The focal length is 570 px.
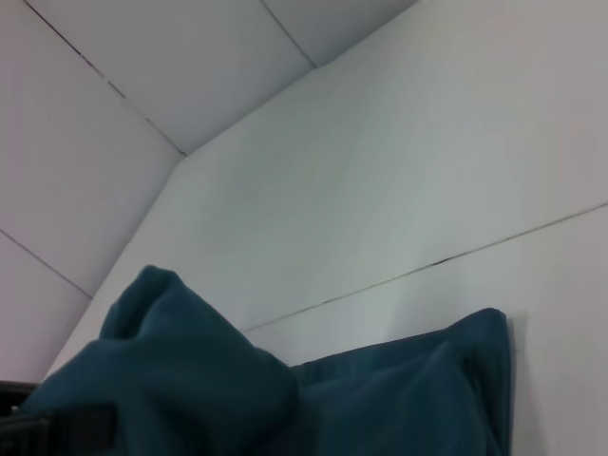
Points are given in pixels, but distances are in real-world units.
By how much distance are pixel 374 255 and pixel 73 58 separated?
849mm

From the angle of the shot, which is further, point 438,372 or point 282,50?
point 282,50

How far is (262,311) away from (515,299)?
0.26 m

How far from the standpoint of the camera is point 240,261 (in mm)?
662

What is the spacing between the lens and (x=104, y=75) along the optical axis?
1.12 m

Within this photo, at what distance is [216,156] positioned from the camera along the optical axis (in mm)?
1072

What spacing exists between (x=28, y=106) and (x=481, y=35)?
2.461ft

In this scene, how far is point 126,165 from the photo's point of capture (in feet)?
3.68

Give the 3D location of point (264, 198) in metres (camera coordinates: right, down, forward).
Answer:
(-0.059, -0.043, 0.751)

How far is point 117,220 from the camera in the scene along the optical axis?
107.6 centimetres

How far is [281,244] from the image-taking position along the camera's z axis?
0.62 meters

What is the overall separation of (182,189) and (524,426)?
0.87 meters

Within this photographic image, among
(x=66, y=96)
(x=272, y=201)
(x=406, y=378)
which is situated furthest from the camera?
(x=66, y=96)

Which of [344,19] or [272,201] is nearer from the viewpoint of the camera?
[272,201]

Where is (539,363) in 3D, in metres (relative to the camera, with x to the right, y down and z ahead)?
(0.121, 0.070, 0.307)

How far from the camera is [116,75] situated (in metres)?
1.12

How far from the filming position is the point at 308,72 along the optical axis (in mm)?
1015

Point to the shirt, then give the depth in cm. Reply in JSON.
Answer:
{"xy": [238, 400], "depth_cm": 29.1}
